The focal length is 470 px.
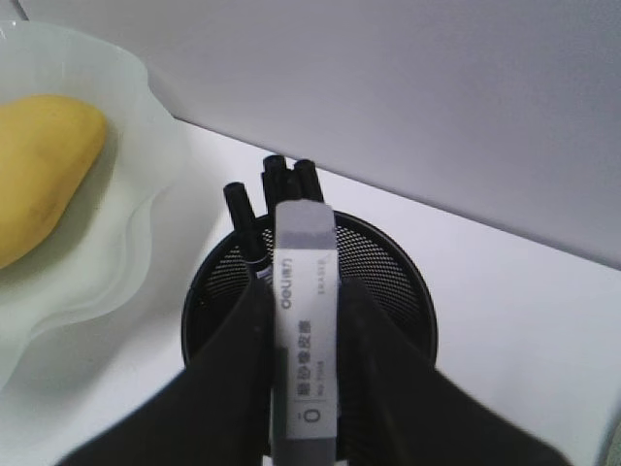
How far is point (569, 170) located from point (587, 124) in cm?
3.1

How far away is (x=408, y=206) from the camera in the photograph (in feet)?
0.955

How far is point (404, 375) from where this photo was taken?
77mm

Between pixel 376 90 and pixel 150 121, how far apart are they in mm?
123

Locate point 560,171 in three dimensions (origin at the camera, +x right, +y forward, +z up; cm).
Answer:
(12.2, 23.6, 2.2)

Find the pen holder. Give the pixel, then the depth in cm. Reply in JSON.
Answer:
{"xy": [388, 292], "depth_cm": 18.2}

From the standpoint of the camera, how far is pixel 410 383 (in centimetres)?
7.5

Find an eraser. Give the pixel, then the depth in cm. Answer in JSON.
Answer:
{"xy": [306, 321], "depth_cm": 11.2}

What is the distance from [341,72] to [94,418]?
19.7 centimetres

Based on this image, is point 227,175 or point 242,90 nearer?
point 242,90

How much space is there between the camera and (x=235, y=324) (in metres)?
0.094

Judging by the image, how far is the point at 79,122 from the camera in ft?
0.863

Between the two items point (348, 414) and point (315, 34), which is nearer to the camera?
point (348, 414)

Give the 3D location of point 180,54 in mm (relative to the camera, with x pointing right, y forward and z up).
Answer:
(-73, 266, 89)

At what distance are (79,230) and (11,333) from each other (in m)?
0.064

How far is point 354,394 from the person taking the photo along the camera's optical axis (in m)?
0.093

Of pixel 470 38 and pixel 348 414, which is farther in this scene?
pixel 470 38

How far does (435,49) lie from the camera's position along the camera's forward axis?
0.670 feet

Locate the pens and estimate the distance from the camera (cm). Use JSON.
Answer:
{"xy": [282, 185], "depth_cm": 14.5}

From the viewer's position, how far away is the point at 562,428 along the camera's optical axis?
0.228 m
